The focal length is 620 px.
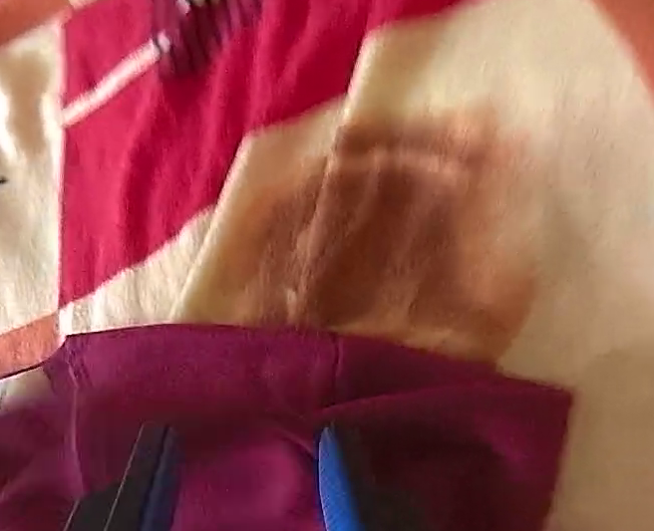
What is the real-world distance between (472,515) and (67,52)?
1.174 feet

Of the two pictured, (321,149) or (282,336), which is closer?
(282,336)

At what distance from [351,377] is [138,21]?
0.265 m

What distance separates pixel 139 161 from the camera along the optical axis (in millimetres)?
277

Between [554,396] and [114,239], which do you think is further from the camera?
[114,239]

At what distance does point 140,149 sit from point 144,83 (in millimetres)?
52

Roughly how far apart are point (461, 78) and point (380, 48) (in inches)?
1.31

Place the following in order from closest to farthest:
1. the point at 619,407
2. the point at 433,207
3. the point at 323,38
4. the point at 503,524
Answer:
the point at 503,524
the point at 619,407
the point at 433,207
the point at 323,38

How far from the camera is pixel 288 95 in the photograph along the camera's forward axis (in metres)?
0.243

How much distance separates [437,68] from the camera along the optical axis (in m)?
0.227

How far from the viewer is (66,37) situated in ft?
1.204

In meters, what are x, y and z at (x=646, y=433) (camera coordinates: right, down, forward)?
(0.108, 0.054, 0.181)

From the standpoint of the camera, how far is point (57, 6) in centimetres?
39.2

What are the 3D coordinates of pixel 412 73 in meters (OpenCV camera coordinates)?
(0.034, -0.074, 0.228)

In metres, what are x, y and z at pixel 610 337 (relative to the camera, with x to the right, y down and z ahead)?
(0.095, 0.023, 0.189)

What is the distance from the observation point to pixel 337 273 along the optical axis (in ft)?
0.690

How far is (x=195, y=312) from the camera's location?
22.6 centimetres

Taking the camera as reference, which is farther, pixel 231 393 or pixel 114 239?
pixel 114 239

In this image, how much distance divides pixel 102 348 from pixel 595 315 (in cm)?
18.1

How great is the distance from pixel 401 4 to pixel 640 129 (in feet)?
0.351

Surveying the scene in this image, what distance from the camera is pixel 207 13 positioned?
0.977ft

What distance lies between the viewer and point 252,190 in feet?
0.765

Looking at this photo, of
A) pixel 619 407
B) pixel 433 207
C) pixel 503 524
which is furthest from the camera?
pixel 433 207
